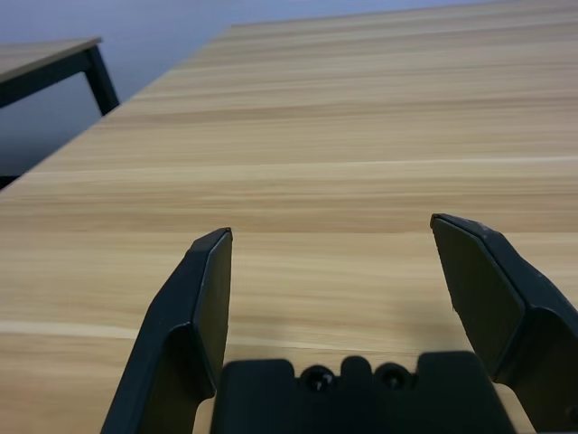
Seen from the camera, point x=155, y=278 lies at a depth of 192 mm.
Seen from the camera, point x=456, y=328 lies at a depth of 149 mm.
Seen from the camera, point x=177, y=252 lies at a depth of 207 mm.
